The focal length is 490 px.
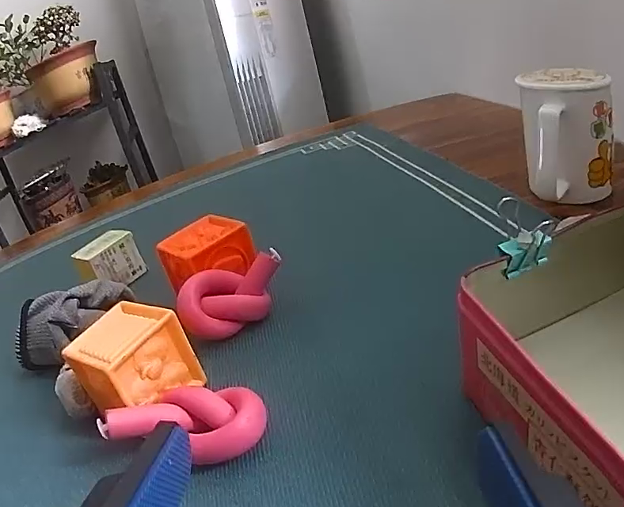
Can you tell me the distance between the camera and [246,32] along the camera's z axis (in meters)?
1.266

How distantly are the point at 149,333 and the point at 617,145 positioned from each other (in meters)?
0.501

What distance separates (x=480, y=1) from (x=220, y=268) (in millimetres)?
603

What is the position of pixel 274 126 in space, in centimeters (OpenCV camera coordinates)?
(-11.2, -37.6, 140.5)

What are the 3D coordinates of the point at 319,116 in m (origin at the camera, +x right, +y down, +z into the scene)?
(0.022, -0.434, 1.507)

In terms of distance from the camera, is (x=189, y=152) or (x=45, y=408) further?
(x=189, y=152)

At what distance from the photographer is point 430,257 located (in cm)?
34.0

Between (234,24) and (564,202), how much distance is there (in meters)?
1.139

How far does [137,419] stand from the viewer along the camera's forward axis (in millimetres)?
220

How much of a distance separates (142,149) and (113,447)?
1.684m

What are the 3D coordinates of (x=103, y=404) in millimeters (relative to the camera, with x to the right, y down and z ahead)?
(-121, 84, 252)

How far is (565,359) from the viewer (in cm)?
21.4

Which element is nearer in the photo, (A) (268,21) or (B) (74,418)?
(B) (74,418)

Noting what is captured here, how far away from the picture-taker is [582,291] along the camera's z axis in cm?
23.5

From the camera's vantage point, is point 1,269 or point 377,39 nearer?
point 1,269

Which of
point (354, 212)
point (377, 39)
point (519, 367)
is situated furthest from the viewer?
point (377, 39)

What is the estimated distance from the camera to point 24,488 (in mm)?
231

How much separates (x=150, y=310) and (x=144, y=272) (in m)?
0.197

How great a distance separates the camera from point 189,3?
1246 mm

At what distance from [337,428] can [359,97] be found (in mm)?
1324

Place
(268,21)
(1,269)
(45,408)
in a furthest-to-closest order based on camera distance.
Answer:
1. (268,21)
2. (1,269)
3. (45,408)

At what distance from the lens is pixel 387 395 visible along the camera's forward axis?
235 millimetres

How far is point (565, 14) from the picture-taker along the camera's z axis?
47.9cm
